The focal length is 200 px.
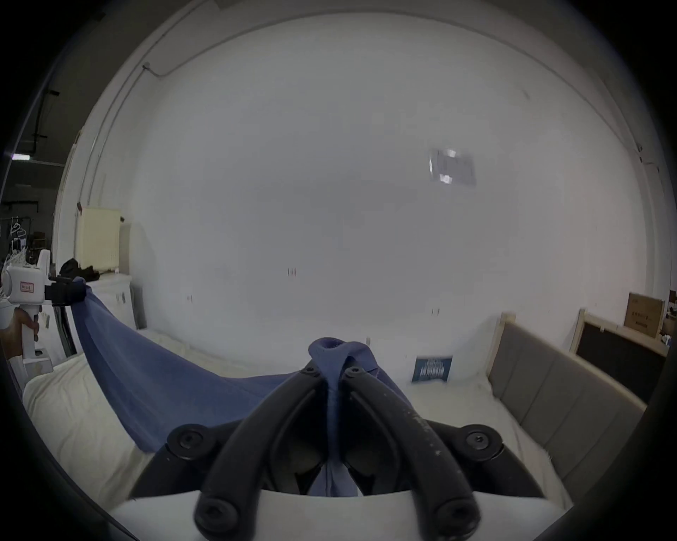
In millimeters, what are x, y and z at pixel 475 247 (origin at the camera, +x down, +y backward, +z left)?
(-98, -715, -577)

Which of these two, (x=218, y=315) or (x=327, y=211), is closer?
(x=327, y=211)

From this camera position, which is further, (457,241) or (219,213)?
(219,213)

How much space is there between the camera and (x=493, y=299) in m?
0.717

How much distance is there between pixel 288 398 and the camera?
67 mm

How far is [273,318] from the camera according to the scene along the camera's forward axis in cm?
85.1

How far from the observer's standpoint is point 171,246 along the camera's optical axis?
925 mm

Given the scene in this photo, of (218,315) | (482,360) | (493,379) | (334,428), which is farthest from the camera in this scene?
(218,315)

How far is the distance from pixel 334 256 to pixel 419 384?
67.5cm

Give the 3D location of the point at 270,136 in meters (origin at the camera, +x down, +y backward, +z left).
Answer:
(-0.655, -0.792, 0.329)

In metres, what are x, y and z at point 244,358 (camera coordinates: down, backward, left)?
(0.448, -0.891, 0.481)

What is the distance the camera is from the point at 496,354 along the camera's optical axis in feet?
2.093

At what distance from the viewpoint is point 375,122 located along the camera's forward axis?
0.727 m

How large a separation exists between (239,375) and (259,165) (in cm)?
96.5

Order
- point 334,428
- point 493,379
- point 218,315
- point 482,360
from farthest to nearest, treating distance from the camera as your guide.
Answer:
point 218,315 > point 482,360 > point 493,379 > point 334,428

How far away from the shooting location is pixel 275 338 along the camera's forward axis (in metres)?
0.857

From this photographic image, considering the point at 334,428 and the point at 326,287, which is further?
the point at 326,287

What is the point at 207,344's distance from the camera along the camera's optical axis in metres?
0.927

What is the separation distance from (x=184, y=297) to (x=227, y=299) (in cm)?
35.0

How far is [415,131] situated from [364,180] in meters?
0.347

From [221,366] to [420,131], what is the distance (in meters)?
1.415

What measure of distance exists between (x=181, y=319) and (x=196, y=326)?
141 millimetres

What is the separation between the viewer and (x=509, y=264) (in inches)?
27.29
